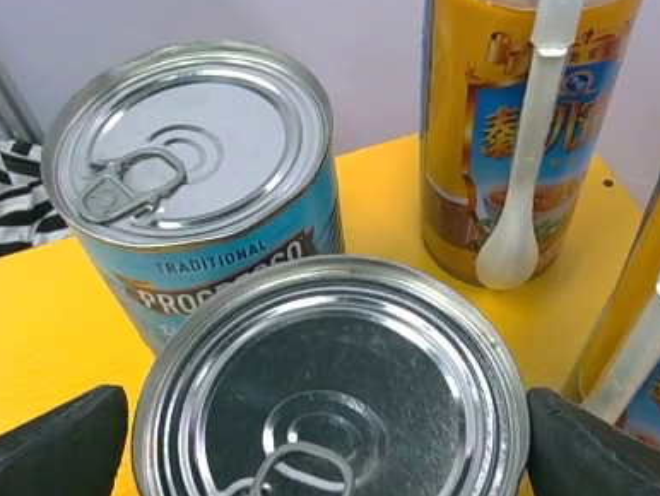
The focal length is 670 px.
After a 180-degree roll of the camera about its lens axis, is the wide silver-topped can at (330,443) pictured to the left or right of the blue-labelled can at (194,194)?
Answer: left
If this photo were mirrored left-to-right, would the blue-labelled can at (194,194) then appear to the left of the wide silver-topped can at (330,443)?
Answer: no
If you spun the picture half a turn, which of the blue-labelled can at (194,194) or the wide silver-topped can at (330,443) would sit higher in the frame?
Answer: the wide silver-topped can
